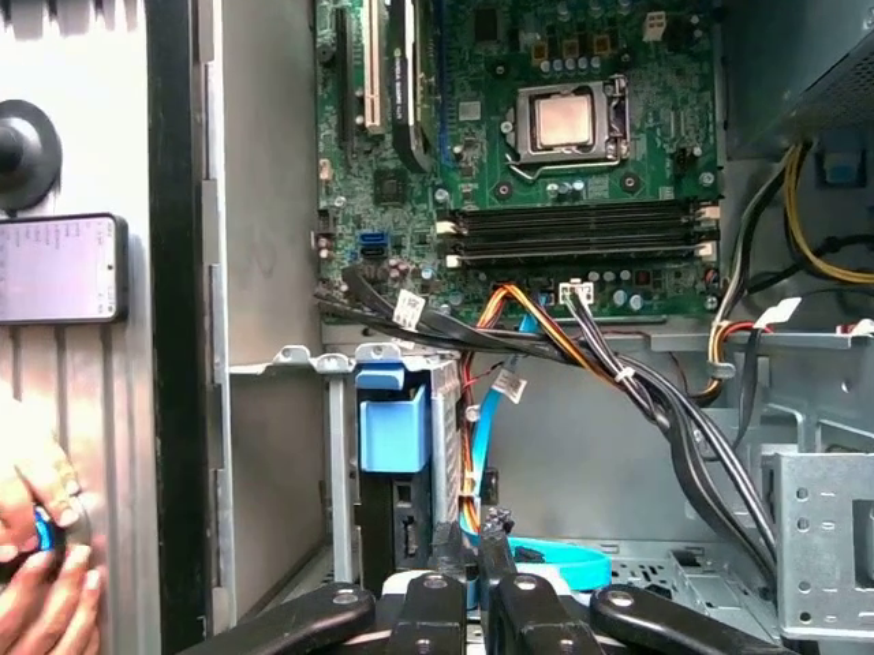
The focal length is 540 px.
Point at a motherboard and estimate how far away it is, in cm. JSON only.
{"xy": [523, 142], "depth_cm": 32.7}
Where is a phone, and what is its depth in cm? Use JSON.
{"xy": [62, 262], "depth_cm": 38.8}
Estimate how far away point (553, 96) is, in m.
0.323
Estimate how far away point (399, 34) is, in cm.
27.3
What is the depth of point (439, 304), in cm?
33.8
